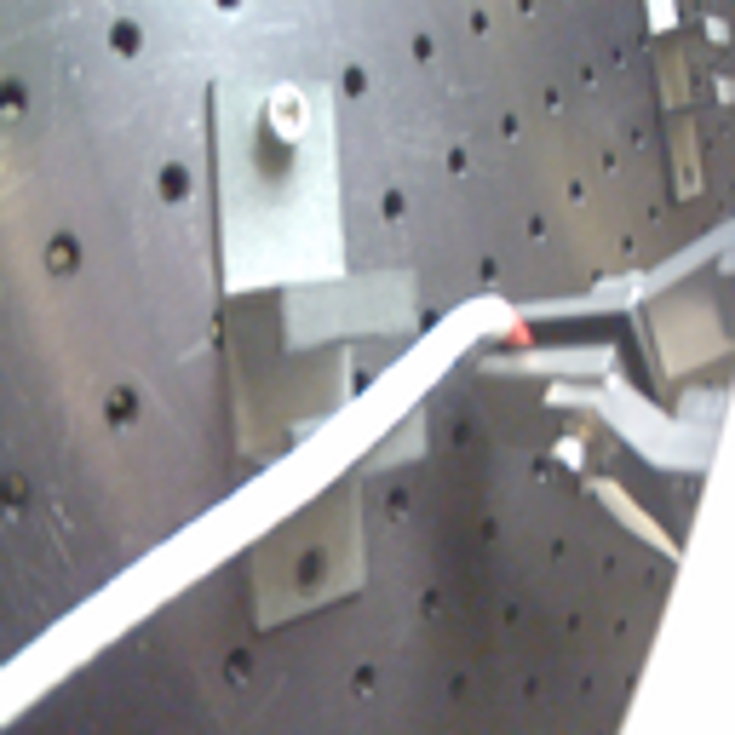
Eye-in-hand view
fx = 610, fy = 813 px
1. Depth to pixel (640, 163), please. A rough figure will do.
0.21 meters
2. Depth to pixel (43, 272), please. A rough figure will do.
0.10 meters
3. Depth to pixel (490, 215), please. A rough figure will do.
0.16 meters
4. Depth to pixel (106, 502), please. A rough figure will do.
0.10 meters
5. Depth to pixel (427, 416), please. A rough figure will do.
0.15 meters
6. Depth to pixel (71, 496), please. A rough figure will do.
0.10 meters
